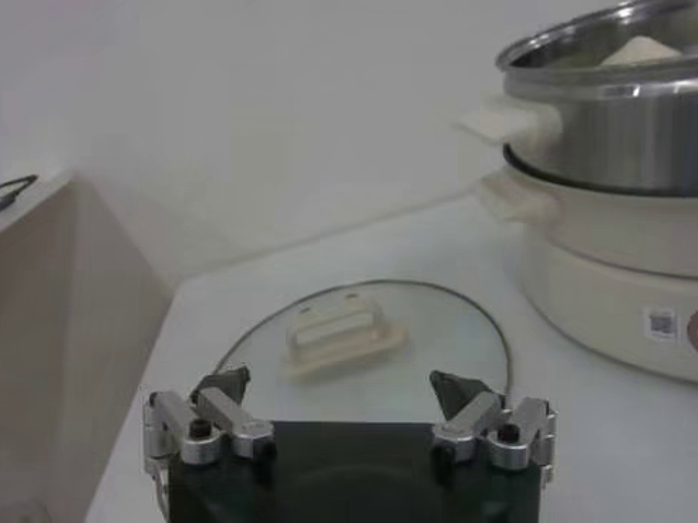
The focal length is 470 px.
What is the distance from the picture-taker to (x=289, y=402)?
41.2cm

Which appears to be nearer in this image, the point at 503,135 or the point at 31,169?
the point at 503,135

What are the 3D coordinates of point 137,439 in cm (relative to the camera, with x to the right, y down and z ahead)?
(-19.7, 16.5, 41.9)

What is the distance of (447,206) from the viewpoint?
2.191 ft

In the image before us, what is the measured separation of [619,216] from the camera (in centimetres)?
29.6

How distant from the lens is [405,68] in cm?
60.2

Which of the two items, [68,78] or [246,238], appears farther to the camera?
[246,238]

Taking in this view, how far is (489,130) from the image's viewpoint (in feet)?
1.046

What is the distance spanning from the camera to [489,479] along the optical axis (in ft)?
0.457

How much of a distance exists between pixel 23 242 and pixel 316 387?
20.31 inches

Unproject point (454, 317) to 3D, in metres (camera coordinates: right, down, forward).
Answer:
(0.101, 0.054, 0.458)

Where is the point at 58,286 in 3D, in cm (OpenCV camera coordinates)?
(-44.3, 3.8, 68.5)

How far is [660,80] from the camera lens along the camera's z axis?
244 mm

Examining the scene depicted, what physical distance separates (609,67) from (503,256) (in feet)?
0.944

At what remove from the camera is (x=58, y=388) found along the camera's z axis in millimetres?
769

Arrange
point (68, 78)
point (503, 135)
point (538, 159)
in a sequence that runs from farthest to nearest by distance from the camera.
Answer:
point (68, 78)
point (538, 159)
point (503, 135)

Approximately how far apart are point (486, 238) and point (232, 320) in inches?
12.67

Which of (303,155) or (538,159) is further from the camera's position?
(303,155)

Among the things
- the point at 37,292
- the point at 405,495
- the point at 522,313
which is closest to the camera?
the point at 405,495

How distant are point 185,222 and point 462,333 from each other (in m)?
0.428

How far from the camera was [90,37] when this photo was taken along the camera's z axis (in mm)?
544

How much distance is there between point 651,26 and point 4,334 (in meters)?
0.923
